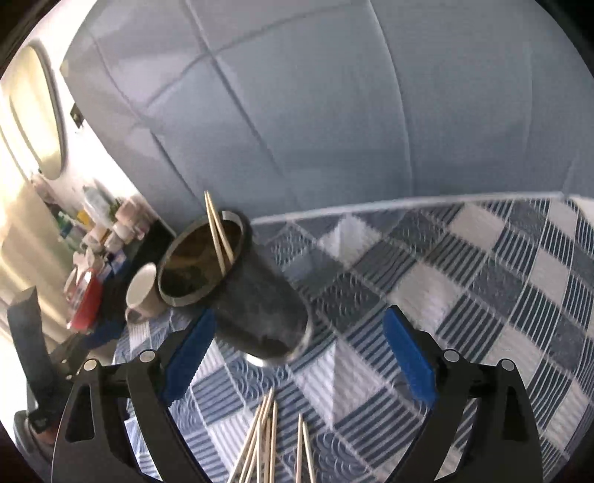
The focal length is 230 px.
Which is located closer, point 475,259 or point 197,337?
point 197,337

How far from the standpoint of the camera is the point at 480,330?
0.609ft

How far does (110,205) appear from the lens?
1.713 ft

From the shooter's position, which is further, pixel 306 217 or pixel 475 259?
pixel 306 217

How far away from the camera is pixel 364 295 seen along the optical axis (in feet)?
0.916

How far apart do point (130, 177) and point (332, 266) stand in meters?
0.511

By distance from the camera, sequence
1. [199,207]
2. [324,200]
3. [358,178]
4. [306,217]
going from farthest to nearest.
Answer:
[199,207] → [306,217] → [324,200] → [358,178]

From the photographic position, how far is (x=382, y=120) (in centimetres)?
24.7

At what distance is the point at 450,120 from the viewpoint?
0.700ft

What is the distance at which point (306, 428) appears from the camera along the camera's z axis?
0.191 meters

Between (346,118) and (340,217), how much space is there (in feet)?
0.565

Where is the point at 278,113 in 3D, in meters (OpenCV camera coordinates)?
(-0.024, -0.180, 0.271)

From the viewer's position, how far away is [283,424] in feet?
0.667

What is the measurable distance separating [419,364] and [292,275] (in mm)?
281

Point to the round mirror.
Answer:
(35, 112)

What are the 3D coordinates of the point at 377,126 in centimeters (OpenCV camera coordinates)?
(10.6, -15.8, 25.5)

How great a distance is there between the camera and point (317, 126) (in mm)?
277

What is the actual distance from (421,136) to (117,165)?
0.629m
